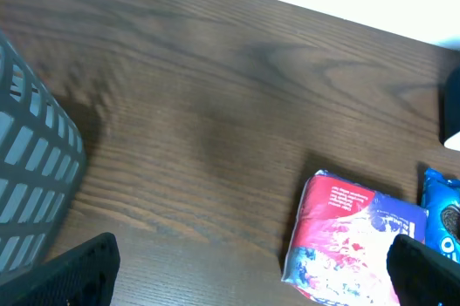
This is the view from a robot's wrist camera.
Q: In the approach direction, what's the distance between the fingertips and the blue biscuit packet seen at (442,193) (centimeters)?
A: about 20.8 centimeters
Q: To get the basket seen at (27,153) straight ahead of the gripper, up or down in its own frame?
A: down
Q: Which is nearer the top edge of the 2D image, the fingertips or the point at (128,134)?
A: the point at (128,134)
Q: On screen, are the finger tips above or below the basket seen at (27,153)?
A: below
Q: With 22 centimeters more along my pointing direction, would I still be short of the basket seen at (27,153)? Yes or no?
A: no
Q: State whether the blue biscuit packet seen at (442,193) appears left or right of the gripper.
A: right
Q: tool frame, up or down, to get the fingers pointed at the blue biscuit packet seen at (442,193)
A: down
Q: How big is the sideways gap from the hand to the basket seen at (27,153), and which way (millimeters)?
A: 179 millimeters to the left
